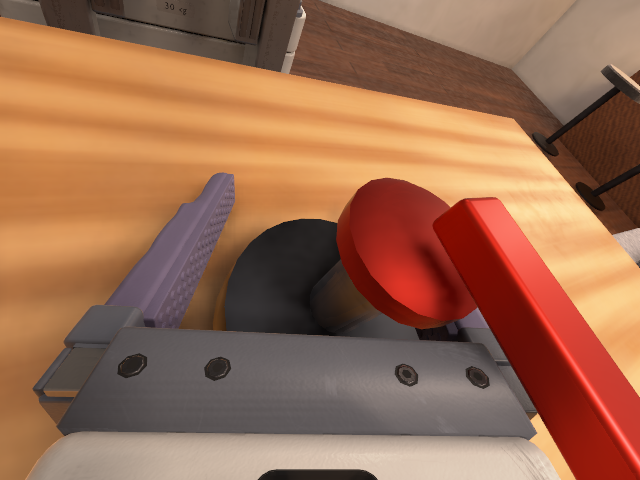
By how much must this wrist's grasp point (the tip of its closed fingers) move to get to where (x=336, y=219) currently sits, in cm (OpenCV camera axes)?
(1.9, 1.2, 3.4)

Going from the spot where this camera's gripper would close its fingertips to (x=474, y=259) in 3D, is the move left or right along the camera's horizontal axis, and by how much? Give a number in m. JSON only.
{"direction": "right", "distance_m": 0.042}

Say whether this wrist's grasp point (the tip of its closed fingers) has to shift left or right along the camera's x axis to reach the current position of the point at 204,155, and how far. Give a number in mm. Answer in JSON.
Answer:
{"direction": "left", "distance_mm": 65}

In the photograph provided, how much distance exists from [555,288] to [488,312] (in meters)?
0.014

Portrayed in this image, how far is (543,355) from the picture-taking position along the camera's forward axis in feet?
0.180

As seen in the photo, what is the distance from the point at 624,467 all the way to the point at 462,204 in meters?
0.051

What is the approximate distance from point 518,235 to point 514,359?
0.088 feet

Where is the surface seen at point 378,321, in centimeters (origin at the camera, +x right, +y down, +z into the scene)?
(2.7, 3.8, 13.6)

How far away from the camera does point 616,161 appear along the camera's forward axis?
2.779m

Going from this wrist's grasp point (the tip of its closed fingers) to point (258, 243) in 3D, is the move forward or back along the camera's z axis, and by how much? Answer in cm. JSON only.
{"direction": "back", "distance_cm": 3.3}

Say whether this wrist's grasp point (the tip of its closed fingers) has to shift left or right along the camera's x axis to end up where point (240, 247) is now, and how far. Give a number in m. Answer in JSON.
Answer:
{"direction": "left", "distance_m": 0.036}

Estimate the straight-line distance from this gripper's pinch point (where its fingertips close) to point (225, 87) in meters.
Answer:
0.127

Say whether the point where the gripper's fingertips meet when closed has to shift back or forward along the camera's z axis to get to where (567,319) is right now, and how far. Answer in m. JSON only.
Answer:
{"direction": "back", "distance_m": 0.109}

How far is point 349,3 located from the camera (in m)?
2.536

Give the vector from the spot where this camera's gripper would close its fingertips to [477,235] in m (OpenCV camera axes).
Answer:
(0.042, 0.025, -0.103)

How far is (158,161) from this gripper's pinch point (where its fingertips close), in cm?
8.7

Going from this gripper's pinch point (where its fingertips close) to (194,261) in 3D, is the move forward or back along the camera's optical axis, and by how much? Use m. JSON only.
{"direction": "back", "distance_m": 0.063}

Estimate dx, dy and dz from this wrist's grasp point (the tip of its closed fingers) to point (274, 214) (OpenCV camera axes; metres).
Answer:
(-0.021, 0.010, 0.015)

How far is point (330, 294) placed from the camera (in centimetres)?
11.0

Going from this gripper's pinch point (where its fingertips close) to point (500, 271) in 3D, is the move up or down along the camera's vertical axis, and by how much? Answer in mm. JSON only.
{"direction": "down", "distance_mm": 32}
